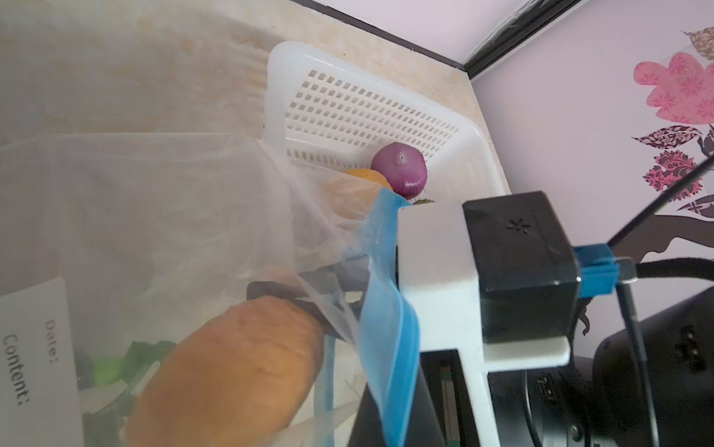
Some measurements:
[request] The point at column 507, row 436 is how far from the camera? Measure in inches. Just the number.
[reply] 6.0
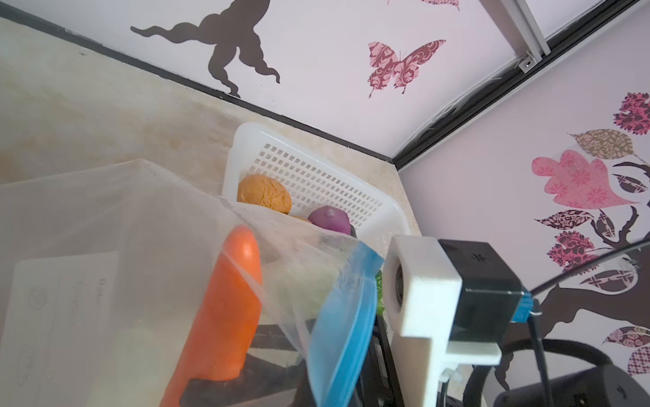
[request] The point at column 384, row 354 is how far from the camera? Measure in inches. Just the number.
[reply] 6.8
